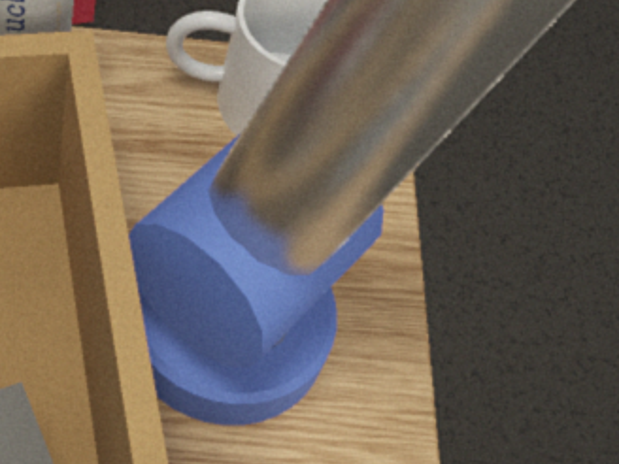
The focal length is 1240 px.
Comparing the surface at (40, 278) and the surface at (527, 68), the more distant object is the surface at (527, 68).
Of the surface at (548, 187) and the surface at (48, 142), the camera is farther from the surface at (548, 187).
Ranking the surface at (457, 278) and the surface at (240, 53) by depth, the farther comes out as the surface at (457, 278).
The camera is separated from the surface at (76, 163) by 0.604 m.
